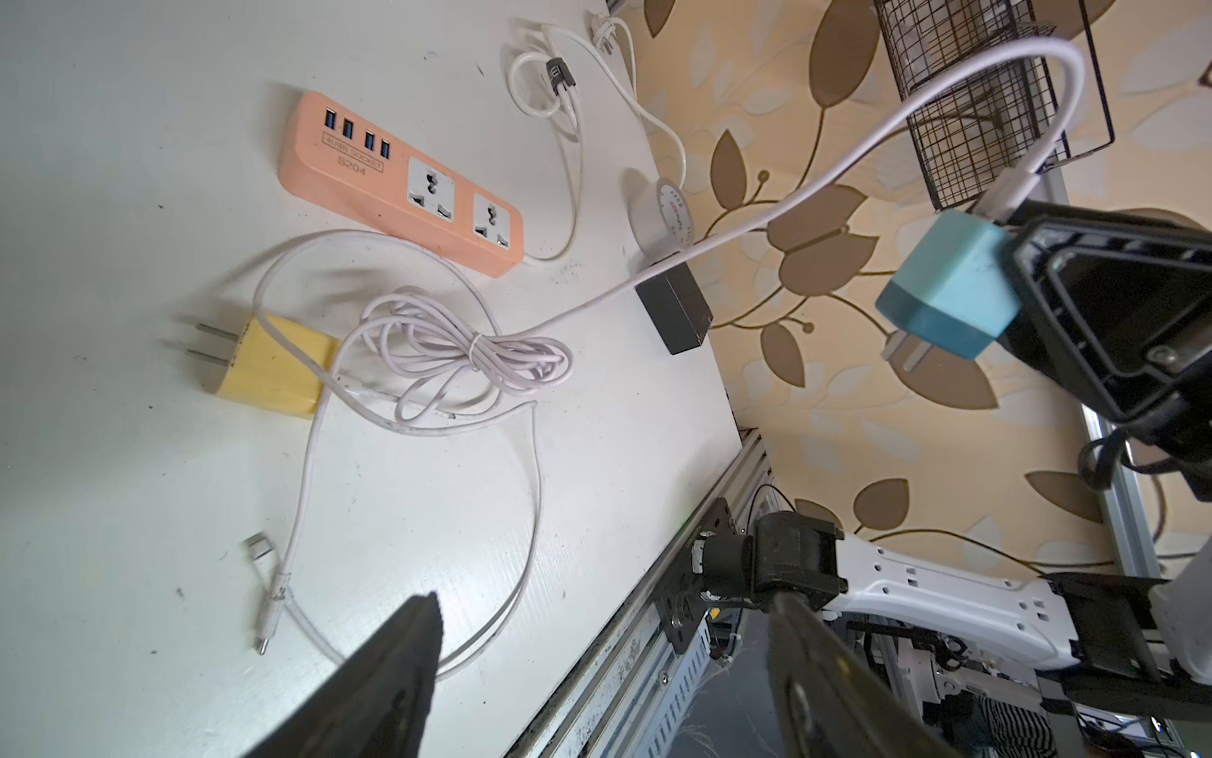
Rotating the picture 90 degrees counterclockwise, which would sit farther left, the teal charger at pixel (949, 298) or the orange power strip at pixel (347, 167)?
the orange power strip

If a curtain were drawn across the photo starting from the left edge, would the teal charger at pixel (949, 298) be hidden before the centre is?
no

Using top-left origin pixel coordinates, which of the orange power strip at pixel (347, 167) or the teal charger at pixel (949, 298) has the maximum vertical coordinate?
the teal charger

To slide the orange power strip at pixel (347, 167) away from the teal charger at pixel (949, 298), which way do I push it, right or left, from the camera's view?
left

